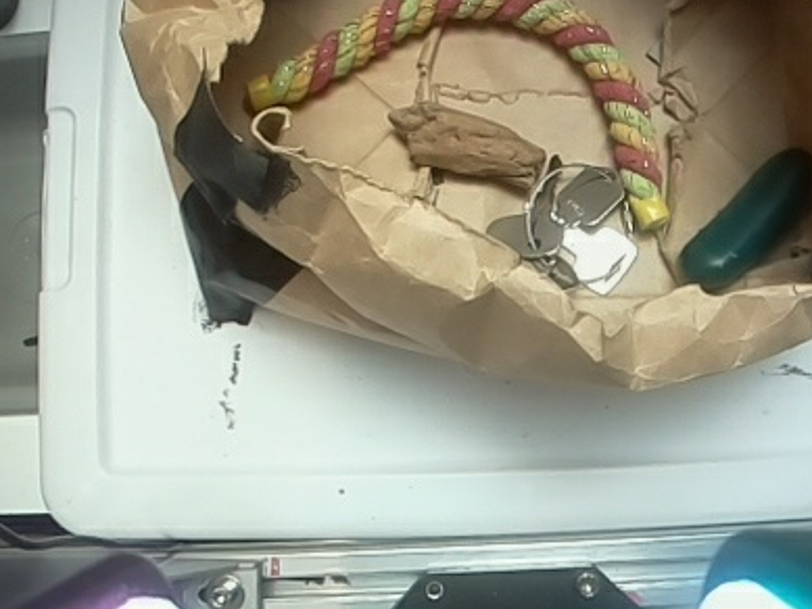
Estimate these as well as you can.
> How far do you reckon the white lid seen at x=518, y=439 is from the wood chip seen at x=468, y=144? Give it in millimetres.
Best guess: 124 millimetres.
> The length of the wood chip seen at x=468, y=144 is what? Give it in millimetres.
It's about 66 millimetres long.
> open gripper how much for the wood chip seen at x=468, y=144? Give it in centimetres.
roughly 2.5 centimetres
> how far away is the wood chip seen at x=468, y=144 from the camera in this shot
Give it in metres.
Depth: 0.283 metres.
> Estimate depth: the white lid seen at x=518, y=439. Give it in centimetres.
I'd estimate 28.9 centimetres.
